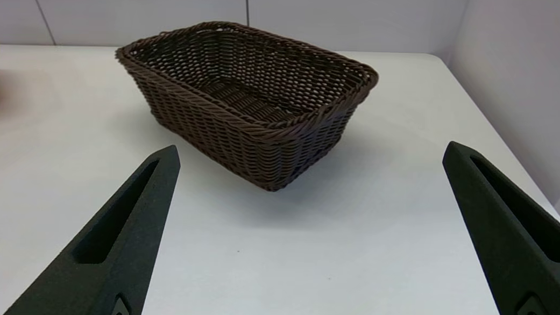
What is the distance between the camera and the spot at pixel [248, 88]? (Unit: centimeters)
53.8 centimeters.
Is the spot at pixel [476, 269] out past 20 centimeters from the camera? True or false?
True.
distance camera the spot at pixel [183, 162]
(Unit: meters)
0.409 meters.
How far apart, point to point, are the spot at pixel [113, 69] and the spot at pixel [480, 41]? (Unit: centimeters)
65.2 centimeters.
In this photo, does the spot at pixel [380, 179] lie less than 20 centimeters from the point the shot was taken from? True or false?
False.
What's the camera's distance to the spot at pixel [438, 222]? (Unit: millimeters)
329 millimeters.
